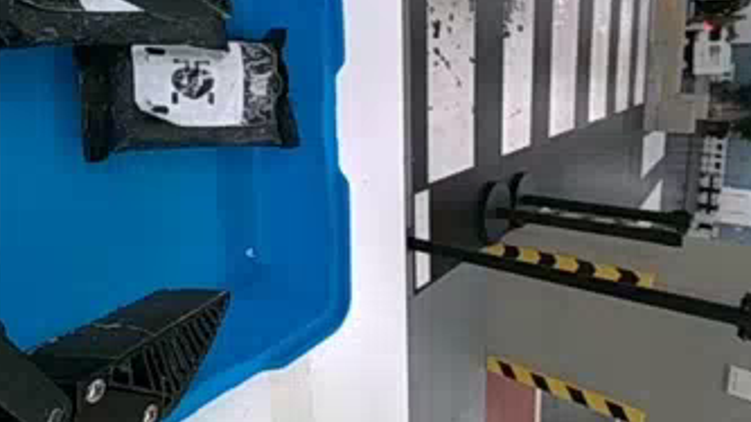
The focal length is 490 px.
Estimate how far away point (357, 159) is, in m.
0.49
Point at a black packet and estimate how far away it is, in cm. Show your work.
Pixel: (195, 89)
Edge pixels: (82, 107), (286, 88)
Apparent size = √((286 - 82)² + (107 - 88)²) = 205 px
Actual size ≈ 12.6 cm
Depth = focal length × actual size / apparent size = 490 × 12.6 / 205 = 30.1 cm
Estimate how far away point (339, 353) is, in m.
0.49
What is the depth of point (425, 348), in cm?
214.2
